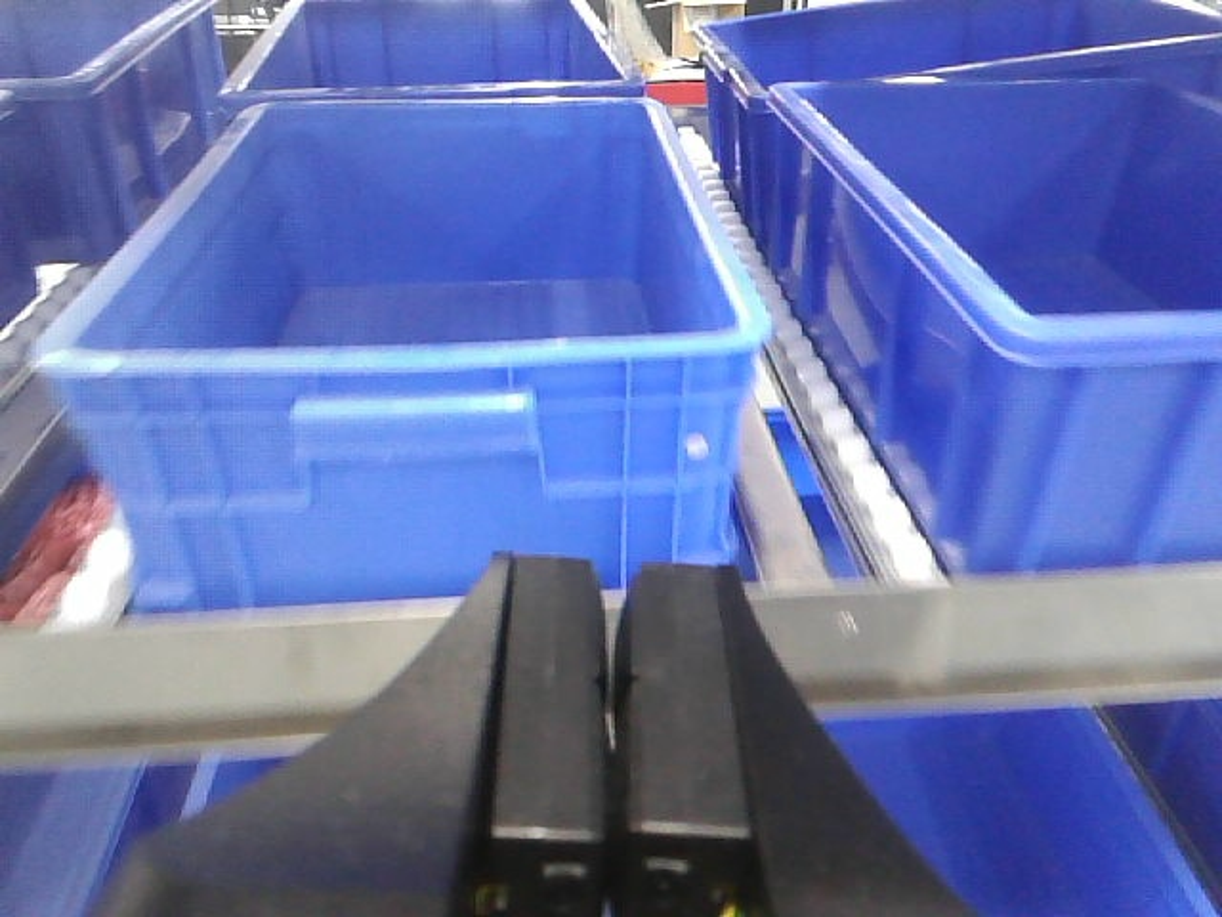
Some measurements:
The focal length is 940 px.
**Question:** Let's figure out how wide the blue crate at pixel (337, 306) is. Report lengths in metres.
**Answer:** Approximately 0.318 meters.

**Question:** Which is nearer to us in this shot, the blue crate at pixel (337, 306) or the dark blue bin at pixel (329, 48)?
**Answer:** The blue crate.

